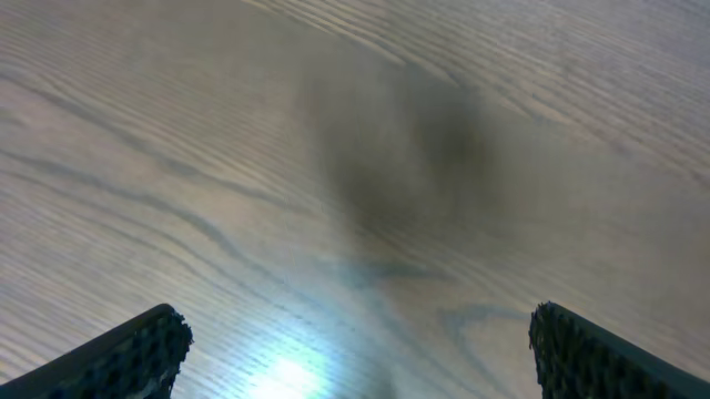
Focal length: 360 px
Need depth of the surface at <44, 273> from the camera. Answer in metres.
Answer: 0.322
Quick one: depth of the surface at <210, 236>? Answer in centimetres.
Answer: 33.0
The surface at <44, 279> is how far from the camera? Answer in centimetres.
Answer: 32.1
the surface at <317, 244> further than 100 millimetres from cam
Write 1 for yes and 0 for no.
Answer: 1
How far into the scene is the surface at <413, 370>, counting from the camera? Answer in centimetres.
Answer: 30.3
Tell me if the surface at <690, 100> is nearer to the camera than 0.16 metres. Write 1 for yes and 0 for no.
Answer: 0
